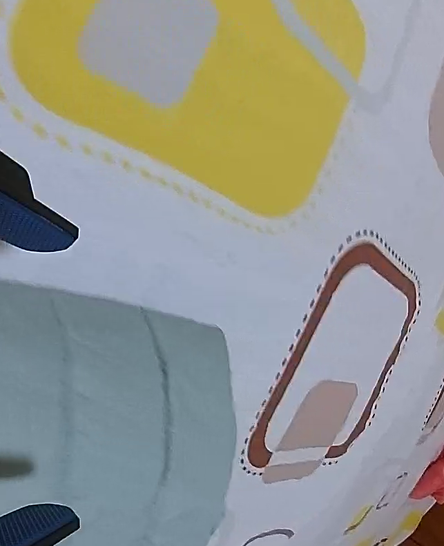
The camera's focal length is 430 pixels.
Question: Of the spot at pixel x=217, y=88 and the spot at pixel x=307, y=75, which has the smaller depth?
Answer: The spot at pixel x=217, y=88.

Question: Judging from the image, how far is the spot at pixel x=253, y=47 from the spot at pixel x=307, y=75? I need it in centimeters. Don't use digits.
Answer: Five centimetres.

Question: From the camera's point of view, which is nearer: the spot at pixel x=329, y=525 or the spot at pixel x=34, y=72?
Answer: The spot at pixel x=34, y=72.

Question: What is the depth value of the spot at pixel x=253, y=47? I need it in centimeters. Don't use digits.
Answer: Twenty-two centimetres.

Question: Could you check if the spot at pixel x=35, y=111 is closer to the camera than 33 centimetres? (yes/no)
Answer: Yes.

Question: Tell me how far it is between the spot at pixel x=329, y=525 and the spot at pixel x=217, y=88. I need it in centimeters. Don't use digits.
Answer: Sixty-nine centimetres.

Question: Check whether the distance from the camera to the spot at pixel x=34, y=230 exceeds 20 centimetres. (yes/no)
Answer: No.

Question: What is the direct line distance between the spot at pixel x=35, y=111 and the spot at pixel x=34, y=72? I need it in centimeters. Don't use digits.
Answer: Two centimetres.

